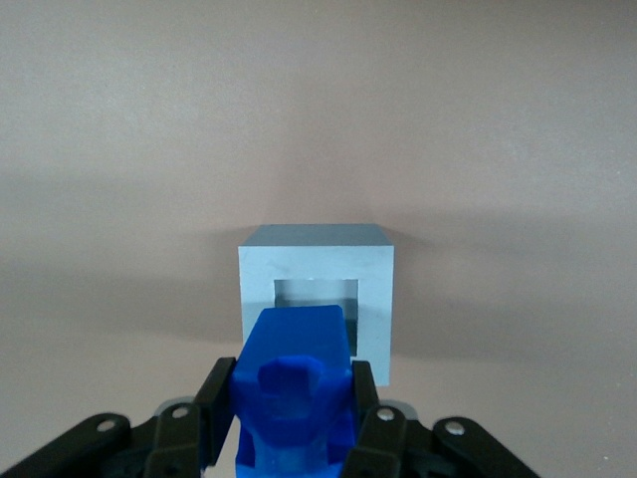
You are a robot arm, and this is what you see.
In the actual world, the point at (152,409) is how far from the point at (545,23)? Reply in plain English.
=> The direct distance between the point at (152,409) and the point at (545,23) works out to 0.433 m.
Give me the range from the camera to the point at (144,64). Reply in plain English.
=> In camera coordinates, the point at (144,64) has a depth of 0.275 m.
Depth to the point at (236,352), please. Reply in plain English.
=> From the viewpoint of this photo, the point at (236,352) is 0.319 m away.
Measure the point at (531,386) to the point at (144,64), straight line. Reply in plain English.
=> The point at (144,64) lies at a distance from the point at (531,386) of about 0.400 m.
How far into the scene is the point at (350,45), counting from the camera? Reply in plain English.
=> Measured from the camera, the point at (350,45) is 0.272 m away.
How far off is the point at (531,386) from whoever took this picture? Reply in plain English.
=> Measured from the camera, the point at (531,386) is 0.323 m away.
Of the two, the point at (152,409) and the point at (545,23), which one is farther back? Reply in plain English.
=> Of the point at (152,409) and the point at (545,23), the one farther from the camera is the point at (152,409).
